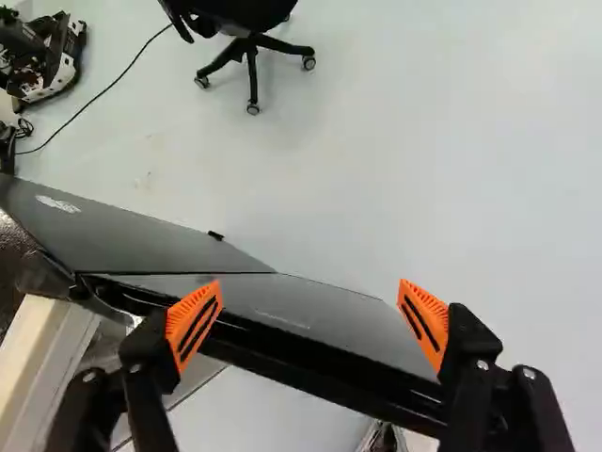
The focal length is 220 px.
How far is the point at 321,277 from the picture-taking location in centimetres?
98.8

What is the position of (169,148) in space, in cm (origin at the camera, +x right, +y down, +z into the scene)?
(-79.7, -49.7, 126.0)

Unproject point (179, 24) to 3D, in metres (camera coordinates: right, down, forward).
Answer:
(-0.513, -0.824, 0.848)

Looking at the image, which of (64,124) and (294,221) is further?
(64,124)

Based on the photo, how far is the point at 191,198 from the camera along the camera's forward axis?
1.182 meters

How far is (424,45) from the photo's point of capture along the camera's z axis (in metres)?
1.076

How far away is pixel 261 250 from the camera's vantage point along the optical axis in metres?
1.061

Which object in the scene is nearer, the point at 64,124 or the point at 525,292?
the point at 525,292

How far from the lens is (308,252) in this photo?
101.4 cm

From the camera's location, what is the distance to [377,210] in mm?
990

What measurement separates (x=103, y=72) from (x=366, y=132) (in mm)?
1813

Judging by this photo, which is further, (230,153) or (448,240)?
(230,153)

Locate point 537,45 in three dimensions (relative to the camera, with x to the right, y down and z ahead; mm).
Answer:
(1048, -881, 978)

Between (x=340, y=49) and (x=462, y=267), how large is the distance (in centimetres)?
121.4

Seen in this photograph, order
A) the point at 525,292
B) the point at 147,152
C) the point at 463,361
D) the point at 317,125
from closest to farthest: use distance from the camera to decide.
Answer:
the point at 463,361
the point at 525,292
the point at 317,125
the point at 147,152

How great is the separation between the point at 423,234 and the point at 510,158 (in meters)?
0.481

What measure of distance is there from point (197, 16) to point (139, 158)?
819 mm

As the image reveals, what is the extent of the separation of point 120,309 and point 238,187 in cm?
95.8

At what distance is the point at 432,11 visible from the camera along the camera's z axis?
3.608 feet

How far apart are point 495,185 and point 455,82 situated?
20.28 inches

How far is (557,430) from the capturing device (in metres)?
0.078

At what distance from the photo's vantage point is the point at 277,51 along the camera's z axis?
1106mm

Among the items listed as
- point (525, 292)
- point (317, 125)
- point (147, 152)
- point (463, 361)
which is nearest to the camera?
point (463, 361)
